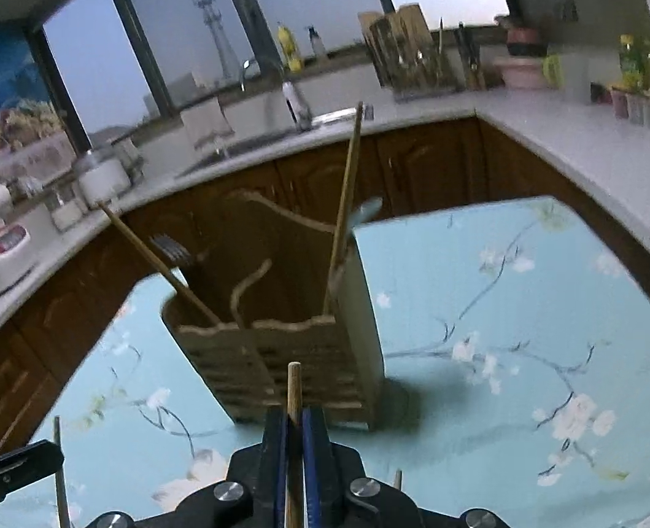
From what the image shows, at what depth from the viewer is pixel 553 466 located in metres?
0.204

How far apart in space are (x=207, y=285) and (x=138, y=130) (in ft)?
6.489

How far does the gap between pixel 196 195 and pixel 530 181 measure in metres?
1.144

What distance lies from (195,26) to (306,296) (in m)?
2.022

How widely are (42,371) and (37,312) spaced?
0.631 feet

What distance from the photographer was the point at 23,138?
1563 millimetres

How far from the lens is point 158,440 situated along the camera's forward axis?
32.8 centimetres

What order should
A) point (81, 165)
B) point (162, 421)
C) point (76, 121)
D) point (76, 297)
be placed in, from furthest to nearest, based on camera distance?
point (76, 121) > point (81, 165) > point (76, 297) > point (162, 421)

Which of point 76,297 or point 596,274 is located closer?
point 596,274

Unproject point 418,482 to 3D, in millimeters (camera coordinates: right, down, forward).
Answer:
(70, 152, 231)

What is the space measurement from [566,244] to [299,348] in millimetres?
385

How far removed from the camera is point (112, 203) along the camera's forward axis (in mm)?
1616

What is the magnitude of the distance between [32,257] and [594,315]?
1.558 m

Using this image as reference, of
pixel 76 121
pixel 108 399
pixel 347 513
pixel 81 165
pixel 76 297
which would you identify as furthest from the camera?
pixel 76 121

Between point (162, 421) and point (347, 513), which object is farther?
point (162, 421)

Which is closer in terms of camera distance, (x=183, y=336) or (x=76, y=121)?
(x=183, y=336)

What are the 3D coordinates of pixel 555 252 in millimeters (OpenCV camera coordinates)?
(291, -24, 416)

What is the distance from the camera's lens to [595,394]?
23.9 centimetres

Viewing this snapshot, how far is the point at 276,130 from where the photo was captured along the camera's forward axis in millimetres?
1751

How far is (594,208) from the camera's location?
1.521 ft

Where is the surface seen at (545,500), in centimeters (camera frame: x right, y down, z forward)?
(15.5, 14.9, 18.5)

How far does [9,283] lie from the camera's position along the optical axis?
974 mm

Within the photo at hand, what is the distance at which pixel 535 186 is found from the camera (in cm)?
74.0
